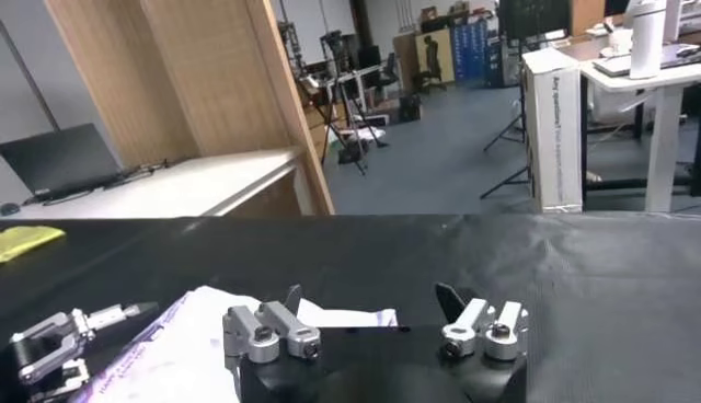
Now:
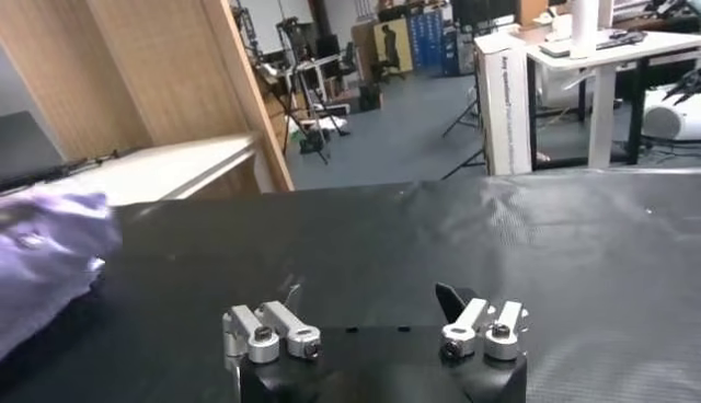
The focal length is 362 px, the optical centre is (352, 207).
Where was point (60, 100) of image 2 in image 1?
[120, 111]
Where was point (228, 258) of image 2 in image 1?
[268, 286]
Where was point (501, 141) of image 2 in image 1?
[548, 164]
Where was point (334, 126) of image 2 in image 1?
[373, 137]
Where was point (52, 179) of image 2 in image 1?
[109, 186]
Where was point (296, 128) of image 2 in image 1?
[335, 138]
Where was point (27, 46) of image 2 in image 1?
[96, 62]
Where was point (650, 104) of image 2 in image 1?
out of view
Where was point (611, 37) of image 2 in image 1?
[679, 55]
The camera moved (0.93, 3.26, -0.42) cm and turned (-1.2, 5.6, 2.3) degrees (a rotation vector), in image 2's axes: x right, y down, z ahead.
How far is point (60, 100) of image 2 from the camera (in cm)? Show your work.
Same point in image 1: (120, 111)
Lens distortion: small
Without the rotation = (120, 111) rotated by (1.2, -5.6, -2.3) degrees = (61, 106)
Parallax in y = 106 − 100 = 6 px, too small to triangulate
Depth by eye ≈ 176.4 cm
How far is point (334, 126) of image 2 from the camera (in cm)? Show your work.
Same point in image 1: (373, 137)
Lens distortion: small
Without the rotation = (373, 137) rotated by (1.2, -5.6, -2.3) degrees = (335, 129)
Parallax in y = 129 − 126 = 3 px, too small to triangulate
Depth by eye ≈ 433.4 cm
